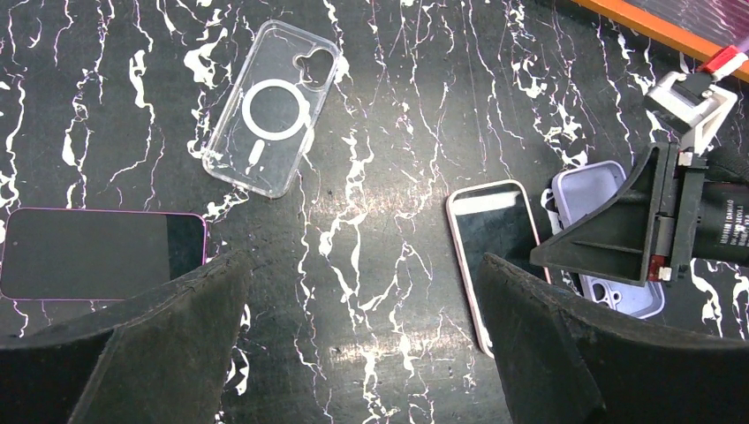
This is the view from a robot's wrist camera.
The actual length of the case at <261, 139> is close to 15.5 centimeters.
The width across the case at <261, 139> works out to 7.7 centimeters.
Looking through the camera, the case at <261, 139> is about 33.4 centimeters away.
